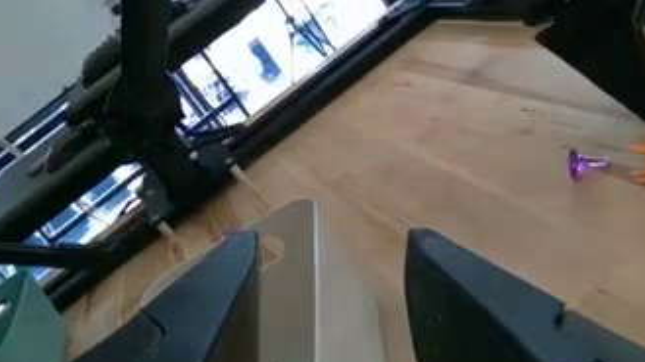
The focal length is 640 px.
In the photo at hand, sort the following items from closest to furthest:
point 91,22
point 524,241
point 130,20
point 524,241, point 130,20, point 91,22

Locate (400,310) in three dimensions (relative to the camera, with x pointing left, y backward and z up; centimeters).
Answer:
(-4.6, -39.2, -7.8)

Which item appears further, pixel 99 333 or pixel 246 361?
pixel 99 333

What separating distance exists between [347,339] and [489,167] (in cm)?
20.6

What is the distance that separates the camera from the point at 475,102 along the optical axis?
1.805 ft

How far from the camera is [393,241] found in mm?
456

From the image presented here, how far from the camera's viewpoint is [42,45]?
3.258 metres

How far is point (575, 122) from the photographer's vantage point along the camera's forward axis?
444 mm

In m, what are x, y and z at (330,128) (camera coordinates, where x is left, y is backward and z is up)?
(-0.007, -0.710, 0.060)

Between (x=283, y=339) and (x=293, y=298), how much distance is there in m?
0.029

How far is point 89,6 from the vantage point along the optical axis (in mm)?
3268

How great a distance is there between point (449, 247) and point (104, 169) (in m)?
1.124

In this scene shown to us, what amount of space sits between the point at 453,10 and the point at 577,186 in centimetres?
41.6

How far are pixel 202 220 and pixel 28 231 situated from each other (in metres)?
0.615

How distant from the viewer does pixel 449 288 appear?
0.086 metres

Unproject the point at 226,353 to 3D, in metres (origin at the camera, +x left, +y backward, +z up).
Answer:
(0.011, -0.073, -0.020)

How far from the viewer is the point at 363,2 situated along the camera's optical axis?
3451 millimetres

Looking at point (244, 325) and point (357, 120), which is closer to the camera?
point (244, 325)

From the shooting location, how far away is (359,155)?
1.985ft

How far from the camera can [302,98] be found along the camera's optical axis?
798mm

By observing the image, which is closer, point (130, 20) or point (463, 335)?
point (463, 335)

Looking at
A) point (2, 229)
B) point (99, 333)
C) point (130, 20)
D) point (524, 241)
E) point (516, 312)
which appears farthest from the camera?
point (2, 229)

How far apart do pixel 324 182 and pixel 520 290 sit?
0.518 meters
